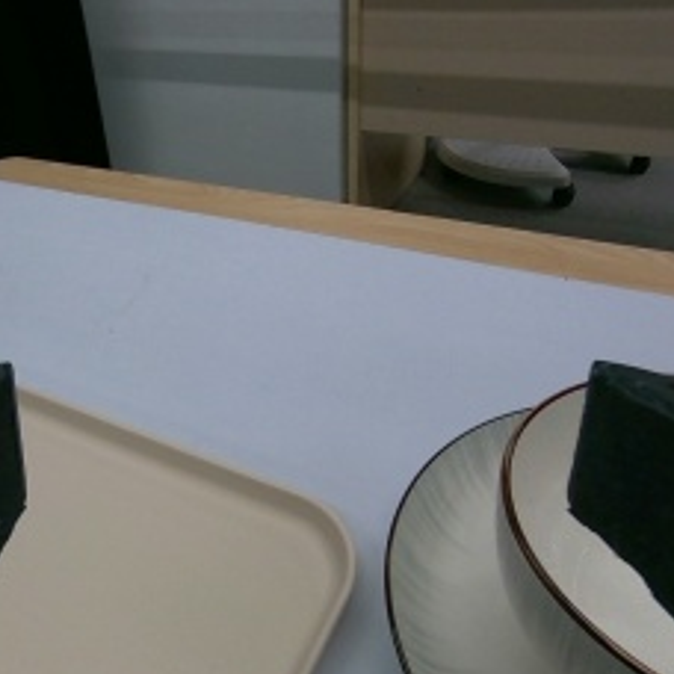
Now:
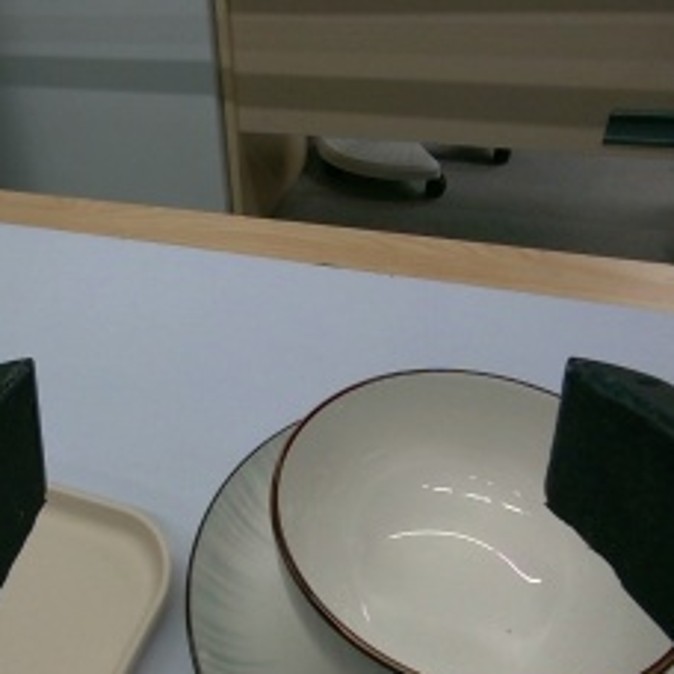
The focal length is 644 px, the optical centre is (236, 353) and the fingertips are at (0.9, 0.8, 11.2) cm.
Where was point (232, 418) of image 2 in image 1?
[402, 412]
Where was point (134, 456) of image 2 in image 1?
[303, 443]
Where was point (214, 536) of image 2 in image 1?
[407, 532]
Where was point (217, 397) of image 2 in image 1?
[384, 390]
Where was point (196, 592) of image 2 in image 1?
[395, 587]
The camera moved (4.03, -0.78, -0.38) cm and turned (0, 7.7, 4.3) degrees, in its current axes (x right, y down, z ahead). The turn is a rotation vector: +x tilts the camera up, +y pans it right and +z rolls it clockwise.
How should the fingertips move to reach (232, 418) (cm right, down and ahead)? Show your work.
Same point in image 1: (402, 412)
Lens distortion: small
Without the rotation = (402, 412) rotated by (0, -7.7, -4.3) degrees = (316, 401)
Parallax in x = 316 − 232 = 84 px
Pixels from centre = 316 − 236 = 80 px
Depth = (focal length × move right − pixels from centre × move ahead) ÷ parallax = (644 × 4.03 − 80 × (-0.38)) ÷ 84 = (2595.32 − (-30.4)) ÷ 84 = 2625.72 ÷ 84 = 31.3 cm
Right of the camera = (x − centre x) × depth ÷ focal length = (232 − 236) × 31.3 ÷ 644 = -0.2 cm
Down from the camera = (y − centre y) × depth ÷ focal length = (418 − 353) × 31.3 ÷ 644 = 3.2 cm
Offset = (right, down, depth) − fingertips = (-0.2, 3.2, 31.3) − (0.9, 0.8, 11.2) = (-1.1, 2.4, 20.1) cm
Between the fingers? no
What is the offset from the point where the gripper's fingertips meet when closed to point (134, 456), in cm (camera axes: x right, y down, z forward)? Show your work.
Same point in image 1: (303, 443)
Lens distortion: small
Without the rotation = (303, 443) rotated by (0, -7.7, -4.3) degrees = (223, 440)
Parallax in x = 223 − 134 = 89 px
Pixels from centre = 223 − 236 = -13 px
Depth = (focal length × move right − pixels from centre × move ahead) ÷ parallax = (644 × 4.03 − (-13) × (-0.38)) ÷ 89 = (2595.32 − 4.94) ÷ 89 = 2590.38 ÷ 89 = 29.1 cm
Right of the camera = (x − centre x) × depth ÷ focal length = (134 − 236) × 29.1 ÷ 644 = -4.6 cm
Down from the camera = (y − centre y) × depth ÷ focal length = (456 − 353) × 29.1 ÷ 644 = 4.7 cm
Offset = (right, down, depth) − fingertips = (-4.6, 4.7, 29.1) − (0.9, 0.8, 11.2) = (-5.5, 3.9, 17.9) cm
Between the fingers? no
